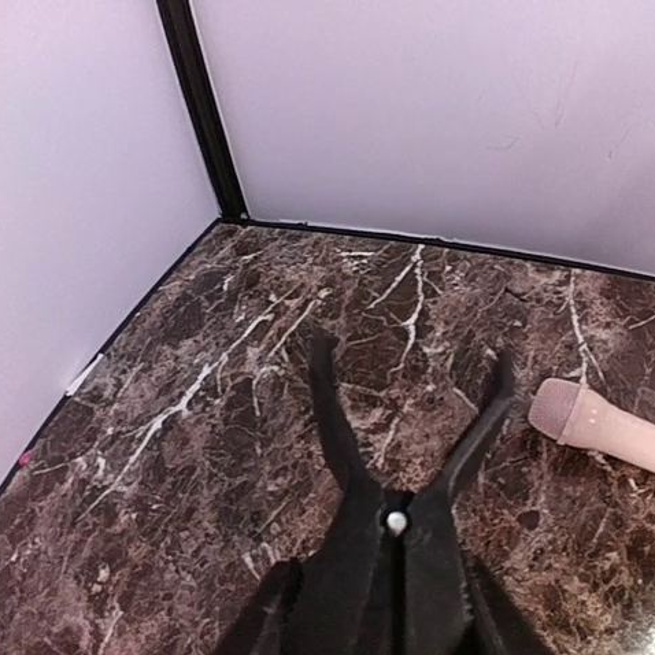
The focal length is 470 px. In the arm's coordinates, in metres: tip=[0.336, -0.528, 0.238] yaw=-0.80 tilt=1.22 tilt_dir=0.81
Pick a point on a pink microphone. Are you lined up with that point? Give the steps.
Pink microphone: pixel (569, 411)
Going straight down, the gripper lands at: (379, 580)
Offset right in the image ≈ 0.121 m
Offset up in the image ≈ 0.153 m
Image right, in the arm's axes = (cos(yaw), sin(yaw)) = (cos(-0.80), sin(-0.80)) = (0.697, -0.717)
Image up, in the arm's axes = (-sin(yaw), cos(yaw)) = (0.717, 0.697)
Move = offset right × image right + offset up × image up = 0.121 × (0.697, -0.717) + 0.153 × (0.717, 0.697) = (0.194, 0.020) m
Goal = tip + move = (0.336, -0.528) + (0.194, 0.020) = (0.530, -0.508) m
Distance to move = √(0.194² + 0.020²) = 0.195 m
Lined up (within 0.02 m)? 0.195 ≥ 0.02, so no
